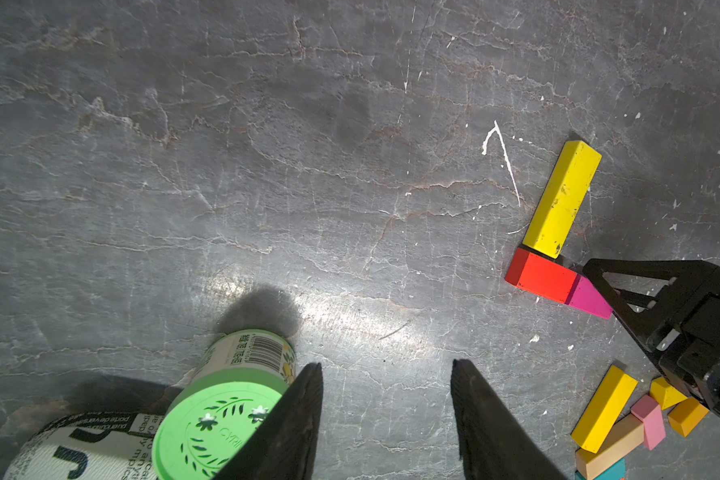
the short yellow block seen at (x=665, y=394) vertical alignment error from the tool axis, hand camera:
22.5 centimetres down.
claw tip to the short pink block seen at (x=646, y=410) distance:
41.4 centimetres.
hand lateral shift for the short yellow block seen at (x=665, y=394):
33.1 centimetres right.
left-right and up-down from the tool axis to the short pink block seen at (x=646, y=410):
30.9 centimetres right; 24.0 centimetres down.
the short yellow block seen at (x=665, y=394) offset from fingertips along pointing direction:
14.2 centimetres.
